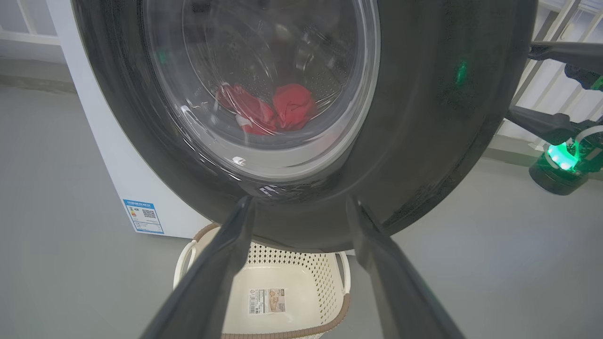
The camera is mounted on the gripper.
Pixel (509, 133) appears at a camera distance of 121.0cm.
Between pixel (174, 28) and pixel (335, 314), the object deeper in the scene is pixel (335, 314).
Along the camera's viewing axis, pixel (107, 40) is 27.8cm out.
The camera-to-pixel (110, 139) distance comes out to 39.8cm.
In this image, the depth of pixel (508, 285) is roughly 59.2cm.
